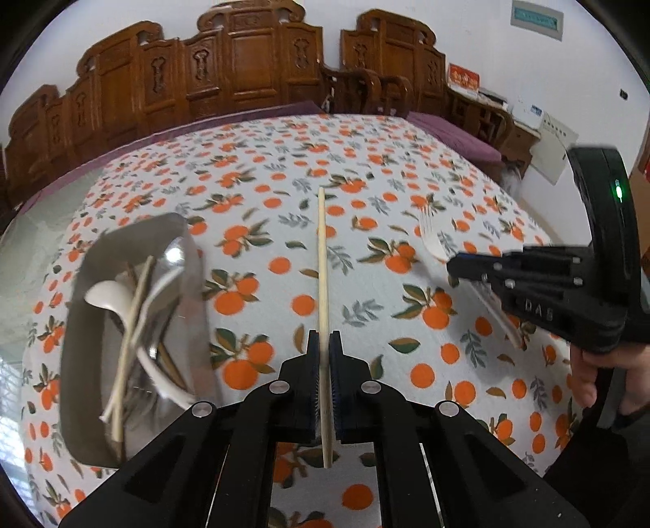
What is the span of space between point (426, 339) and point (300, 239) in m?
0.158

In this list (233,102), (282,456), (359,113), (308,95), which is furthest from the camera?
(308,95)

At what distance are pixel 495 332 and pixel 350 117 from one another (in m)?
0.614

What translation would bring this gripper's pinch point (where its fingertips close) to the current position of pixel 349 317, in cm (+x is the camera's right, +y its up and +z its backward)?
(2.1, 0.0, -7.5)

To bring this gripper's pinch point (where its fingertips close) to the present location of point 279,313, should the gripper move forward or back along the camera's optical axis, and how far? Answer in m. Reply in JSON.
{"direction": "forward", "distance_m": 0.073}

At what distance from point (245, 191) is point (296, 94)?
1.026 metres

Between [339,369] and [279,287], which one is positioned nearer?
[339,369]

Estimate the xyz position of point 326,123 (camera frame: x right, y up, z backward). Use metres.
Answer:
(0.005, 0.371, -0.524)

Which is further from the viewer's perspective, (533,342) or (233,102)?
(233,102)

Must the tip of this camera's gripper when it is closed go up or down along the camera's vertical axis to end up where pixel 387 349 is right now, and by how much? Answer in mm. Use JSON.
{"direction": "down", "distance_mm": 23}

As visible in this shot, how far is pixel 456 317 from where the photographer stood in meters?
0.211

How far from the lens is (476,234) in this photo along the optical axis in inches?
11.56

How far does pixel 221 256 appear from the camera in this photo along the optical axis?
0.238 metres

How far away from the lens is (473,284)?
0.184 m

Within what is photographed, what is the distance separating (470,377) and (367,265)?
0.473 feet

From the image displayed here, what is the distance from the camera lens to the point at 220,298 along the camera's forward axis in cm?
20.7

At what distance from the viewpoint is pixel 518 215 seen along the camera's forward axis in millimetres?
353

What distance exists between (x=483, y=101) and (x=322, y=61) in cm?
99.4

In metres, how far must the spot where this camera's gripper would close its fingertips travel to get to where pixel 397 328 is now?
0.094

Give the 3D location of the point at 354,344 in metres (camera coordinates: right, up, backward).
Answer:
(0.023, -0.053, -0.191)

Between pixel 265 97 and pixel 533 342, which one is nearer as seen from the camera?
pixel 533 342

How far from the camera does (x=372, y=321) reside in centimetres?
20.5

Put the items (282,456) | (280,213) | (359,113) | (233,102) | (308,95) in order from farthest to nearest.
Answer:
1. (308,95)
2. (233,102)
3. (359,113)
4. (280,213)
5. (282,456)

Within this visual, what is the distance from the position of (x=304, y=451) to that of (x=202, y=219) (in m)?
0.266

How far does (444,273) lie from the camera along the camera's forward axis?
245mm

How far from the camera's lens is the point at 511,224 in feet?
1.070

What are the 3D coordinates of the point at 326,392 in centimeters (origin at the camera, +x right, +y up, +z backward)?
(0.1, -6.0, -12.0)
